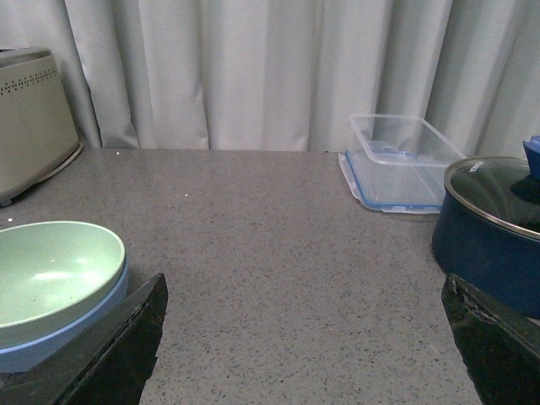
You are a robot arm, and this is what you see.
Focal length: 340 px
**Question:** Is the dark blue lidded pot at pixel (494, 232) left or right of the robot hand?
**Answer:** right

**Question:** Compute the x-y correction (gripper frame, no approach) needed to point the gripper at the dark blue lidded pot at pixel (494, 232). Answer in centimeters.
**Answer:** right by 19.0 and down by 9.8

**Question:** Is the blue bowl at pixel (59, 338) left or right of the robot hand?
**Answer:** left

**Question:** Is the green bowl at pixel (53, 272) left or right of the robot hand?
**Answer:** left

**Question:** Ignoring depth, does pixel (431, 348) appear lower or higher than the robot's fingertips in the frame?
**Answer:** lower

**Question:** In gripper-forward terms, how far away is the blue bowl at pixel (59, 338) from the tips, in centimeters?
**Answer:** 7.6

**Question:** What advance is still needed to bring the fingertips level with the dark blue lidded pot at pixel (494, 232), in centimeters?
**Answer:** 16.9

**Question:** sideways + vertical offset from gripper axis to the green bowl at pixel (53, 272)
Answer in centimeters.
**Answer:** left by 22.1 and down by 14.9

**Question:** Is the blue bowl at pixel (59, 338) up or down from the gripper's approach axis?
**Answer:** down

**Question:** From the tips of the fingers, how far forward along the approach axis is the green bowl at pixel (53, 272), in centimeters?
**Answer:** 17.4

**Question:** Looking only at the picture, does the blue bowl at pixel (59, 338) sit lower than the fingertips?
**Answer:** yes

